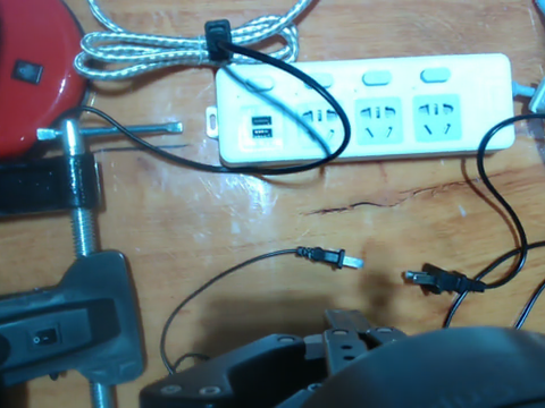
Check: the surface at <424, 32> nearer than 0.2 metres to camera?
no
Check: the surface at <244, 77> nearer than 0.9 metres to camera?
yes
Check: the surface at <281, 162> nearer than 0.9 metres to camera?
yes
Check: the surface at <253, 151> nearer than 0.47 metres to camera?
yes
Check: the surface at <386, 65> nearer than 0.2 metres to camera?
no
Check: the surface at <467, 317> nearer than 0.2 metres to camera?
no
